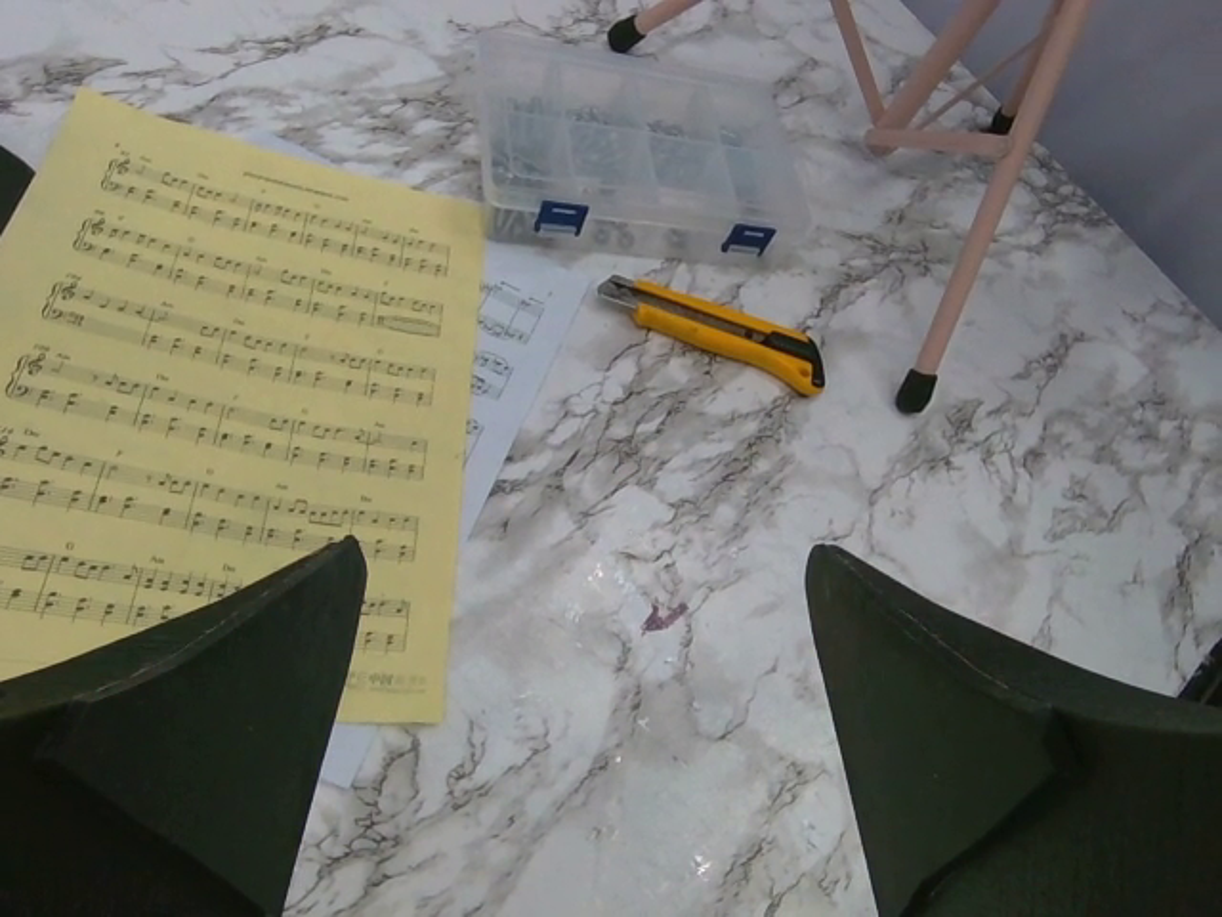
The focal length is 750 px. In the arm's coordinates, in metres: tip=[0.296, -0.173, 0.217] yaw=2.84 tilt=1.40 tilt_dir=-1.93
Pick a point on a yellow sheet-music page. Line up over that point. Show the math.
Yellow sheet-music page: at (239, 323)
Going straight down, the gripper lands at: (471, 739)
Error right in the picture ≈ -0.130 m
Error up in the picture ≈ 0.182 m
Picture right, in the arm's axes = (cos(yaw), sin(yaw)) = (cos(2.84), sin(2.84)) = (-0.955, 0.297)
Picture up, in the arm's axes = (-sin(yaw), cos(yaw)) = (-0.297, -0.955)
Move = error right × picture right + error up × picture up = -0.130 × (-0.955, 0.297) + 0.182 × (-0.297, -0.955) = (0.070, -0.212) m
New position = tip + move = (0.296, -0.173) + (0.070, -0.212) = (0.366, -0.385) m
Distance to move = √(0.070² + (-0.212)²) = 0.223 m
Lined up already (within 0.02 m)? 0.223 ≥ 0.02, so no
